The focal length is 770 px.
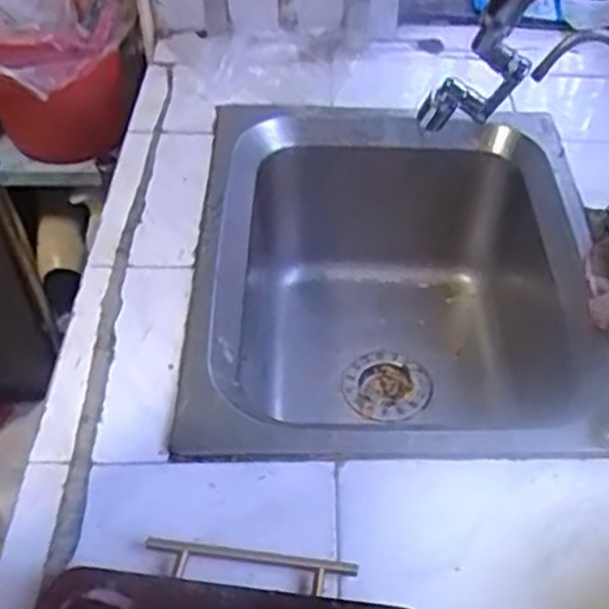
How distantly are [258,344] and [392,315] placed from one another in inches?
7.02

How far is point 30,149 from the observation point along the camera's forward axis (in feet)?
3.693

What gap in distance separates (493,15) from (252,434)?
1.142 ft

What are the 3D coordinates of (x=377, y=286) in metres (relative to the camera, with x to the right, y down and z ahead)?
(0.095, -0.022, 1.010)

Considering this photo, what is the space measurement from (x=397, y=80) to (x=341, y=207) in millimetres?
169

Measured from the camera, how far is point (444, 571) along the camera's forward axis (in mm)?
528

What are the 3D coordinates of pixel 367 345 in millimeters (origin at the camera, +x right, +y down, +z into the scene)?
(79, 51, 955)

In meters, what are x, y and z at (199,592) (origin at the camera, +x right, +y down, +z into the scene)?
(-0.070, 0.191, 0.505)

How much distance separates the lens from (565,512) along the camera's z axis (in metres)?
0.556

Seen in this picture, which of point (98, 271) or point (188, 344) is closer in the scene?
point (188, 344)

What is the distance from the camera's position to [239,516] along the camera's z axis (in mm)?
571

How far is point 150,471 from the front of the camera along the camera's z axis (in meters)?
0.599

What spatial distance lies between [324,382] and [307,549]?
1.265 ft

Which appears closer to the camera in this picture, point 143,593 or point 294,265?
point 143,593

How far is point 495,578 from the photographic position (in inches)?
20.63

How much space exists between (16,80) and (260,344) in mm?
429

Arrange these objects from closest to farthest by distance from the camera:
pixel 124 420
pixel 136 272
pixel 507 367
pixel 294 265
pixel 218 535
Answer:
pixel 218 535 → pixel 124 420 → pixel 136 272 → pixel 507 367 → pixel 294 265

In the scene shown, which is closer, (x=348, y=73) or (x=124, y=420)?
(x=124, y=420)

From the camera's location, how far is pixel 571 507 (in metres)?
0.560

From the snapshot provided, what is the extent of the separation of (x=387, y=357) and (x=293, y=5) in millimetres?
454

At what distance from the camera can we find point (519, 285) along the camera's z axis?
0.966 m

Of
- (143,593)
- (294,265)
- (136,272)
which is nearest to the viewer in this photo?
(143,593)

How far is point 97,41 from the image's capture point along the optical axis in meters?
0.991
